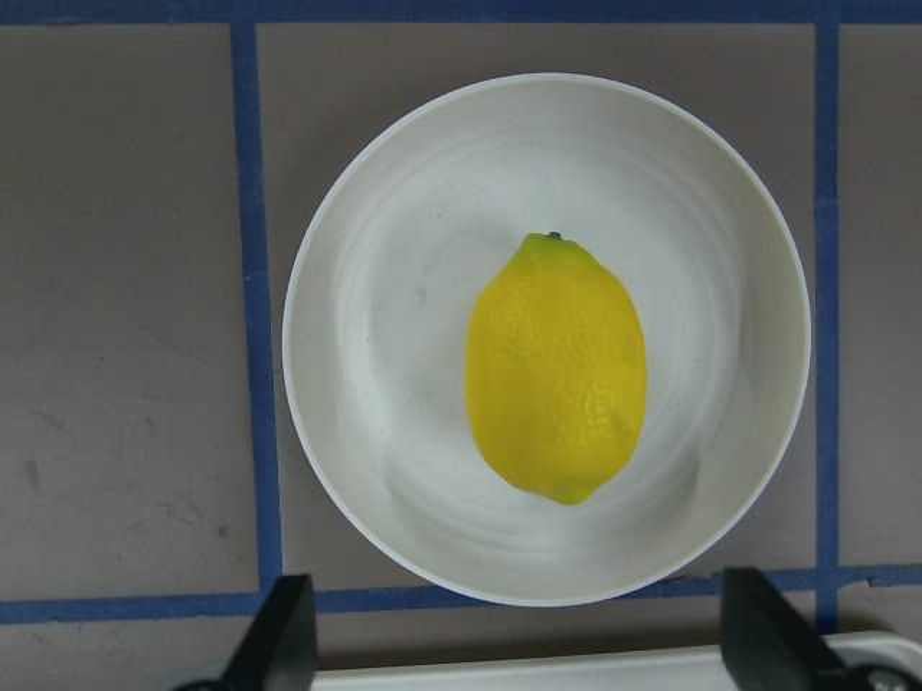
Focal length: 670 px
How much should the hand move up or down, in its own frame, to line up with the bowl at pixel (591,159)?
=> 11.8 cm up
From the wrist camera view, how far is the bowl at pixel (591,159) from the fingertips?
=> 16.9 cm
